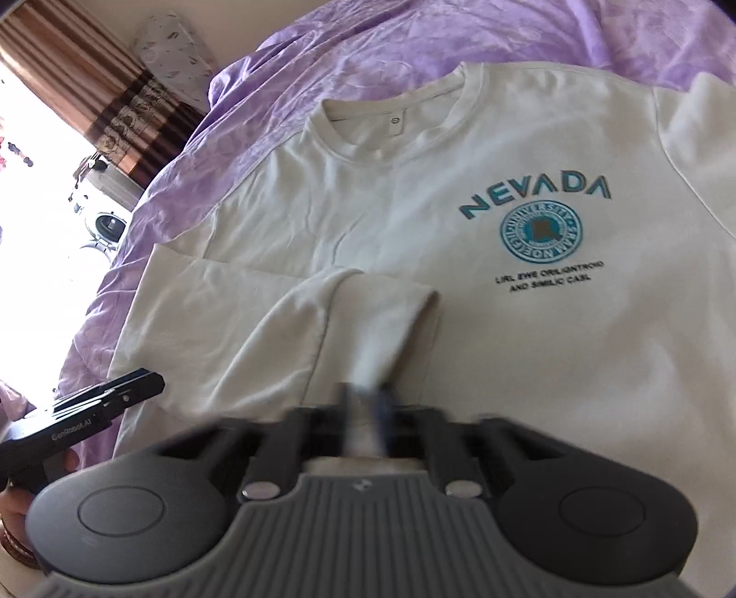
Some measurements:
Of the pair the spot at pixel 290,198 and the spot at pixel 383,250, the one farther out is the spot at pixel 290,198.
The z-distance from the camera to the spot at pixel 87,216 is 64.6 in.
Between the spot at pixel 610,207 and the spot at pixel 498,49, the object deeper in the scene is the spot at pixel 498,49.
